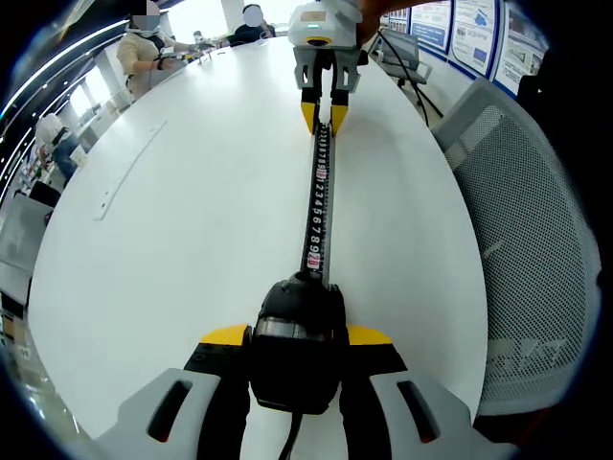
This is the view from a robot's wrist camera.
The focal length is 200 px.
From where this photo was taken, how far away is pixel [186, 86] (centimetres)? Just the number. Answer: 46.8
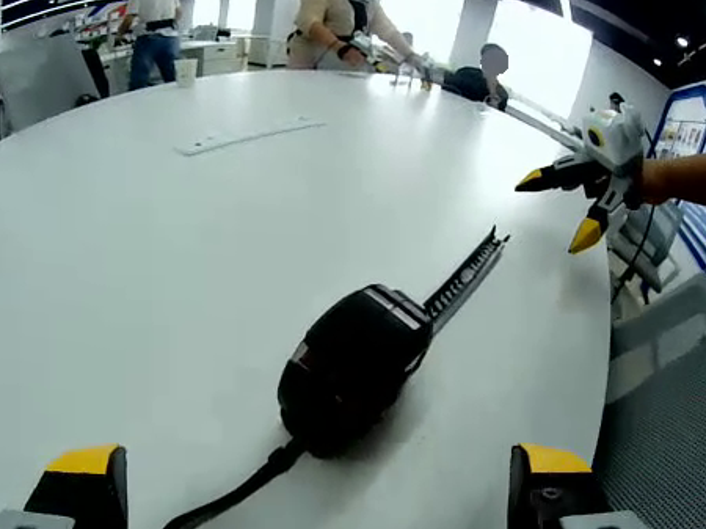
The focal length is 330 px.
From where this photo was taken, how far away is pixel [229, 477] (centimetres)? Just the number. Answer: 14.6
